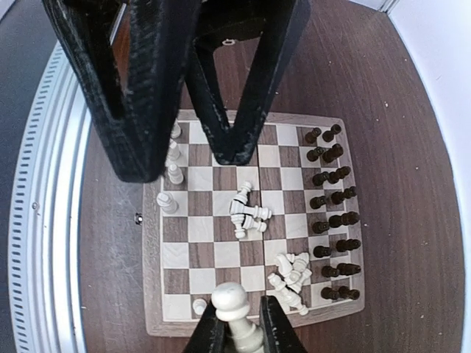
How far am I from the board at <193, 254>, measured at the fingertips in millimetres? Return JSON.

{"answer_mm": 192}

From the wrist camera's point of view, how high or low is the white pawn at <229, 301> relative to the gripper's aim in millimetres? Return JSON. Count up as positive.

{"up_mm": 23}

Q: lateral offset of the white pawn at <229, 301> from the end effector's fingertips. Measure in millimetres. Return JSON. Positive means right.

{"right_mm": -4}

